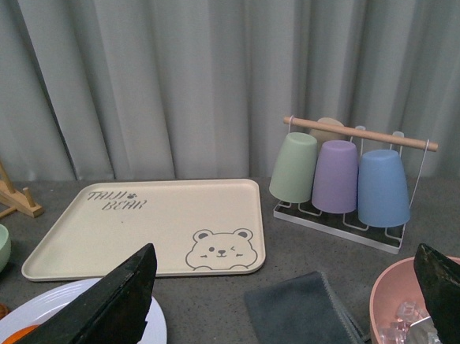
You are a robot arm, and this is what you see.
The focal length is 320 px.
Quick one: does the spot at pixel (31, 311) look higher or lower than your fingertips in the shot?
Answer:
lower
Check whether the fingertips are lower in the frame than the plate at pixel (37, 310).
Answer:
no
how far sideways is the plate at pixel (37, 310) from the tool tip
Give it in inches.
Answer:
left by 11 in
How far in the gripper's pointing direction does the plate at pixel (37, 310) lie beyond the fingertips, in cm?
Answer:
19 cm
